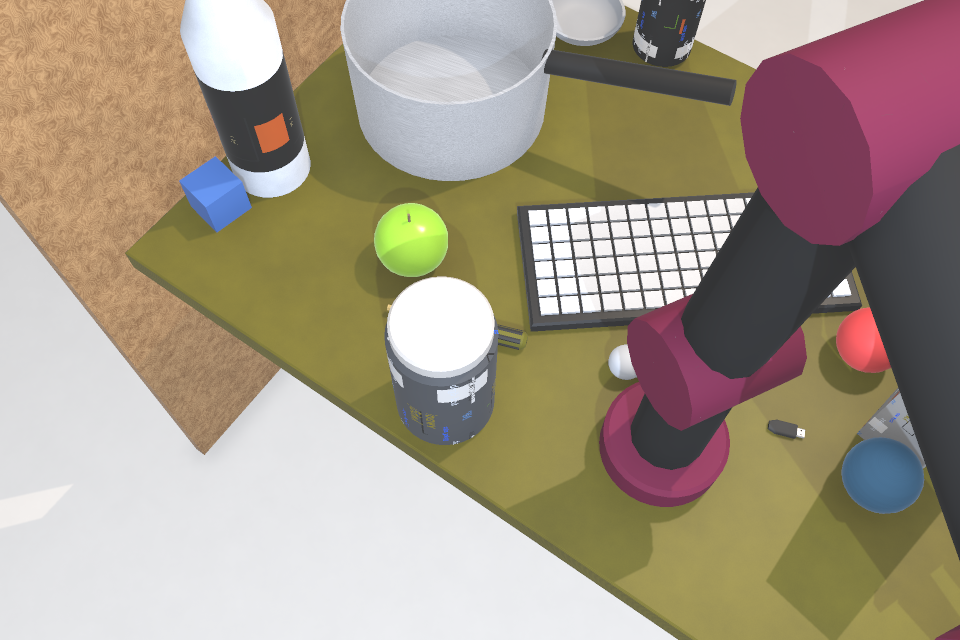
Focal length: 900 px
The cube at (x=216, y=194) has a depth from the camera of 0.829m.
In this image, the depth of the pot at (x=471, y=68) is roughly 0.953m.
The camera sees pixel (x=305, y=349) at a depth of 0.803m.
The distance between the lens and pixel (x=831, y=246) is 0.401m.
